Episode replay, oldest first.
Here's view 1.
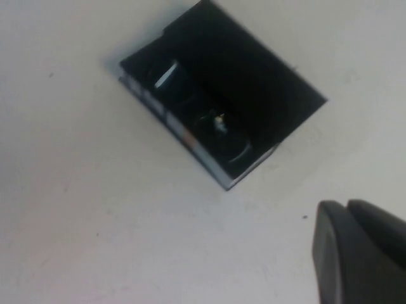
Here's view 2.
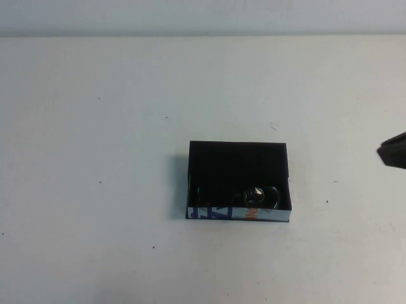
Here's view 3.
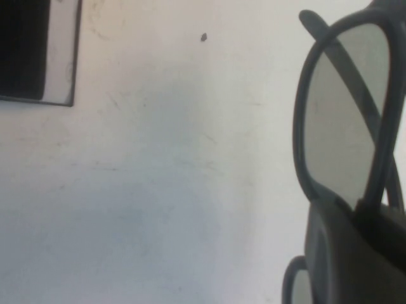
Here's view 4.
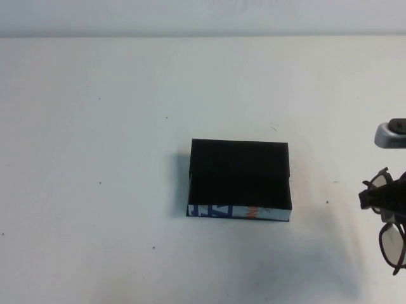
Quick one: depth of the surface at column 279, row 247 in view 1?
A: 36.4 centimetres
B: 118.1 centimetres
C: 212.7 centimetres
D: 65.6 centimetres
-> A
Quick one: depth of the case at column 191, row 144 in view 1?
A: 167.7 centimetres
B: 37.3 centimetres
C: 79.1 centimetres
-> B
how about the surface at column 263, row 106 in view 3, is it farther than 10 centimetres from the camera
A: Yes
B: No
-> A
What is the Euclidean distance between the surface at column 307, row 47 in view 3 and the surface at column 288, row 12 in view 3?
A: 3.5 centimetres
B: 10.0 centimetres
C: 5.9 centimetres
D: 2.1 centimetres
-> D
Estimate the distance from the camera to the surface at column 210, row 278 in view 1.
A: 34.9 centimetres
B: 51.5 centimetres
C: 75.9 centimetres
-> A
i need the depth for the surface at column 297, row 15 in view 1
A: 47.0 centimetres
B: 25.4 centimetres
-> A
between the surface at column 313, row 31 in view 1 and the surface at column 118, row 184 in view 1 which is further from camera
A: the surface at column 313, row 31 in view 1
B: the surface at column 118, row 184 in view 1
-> A
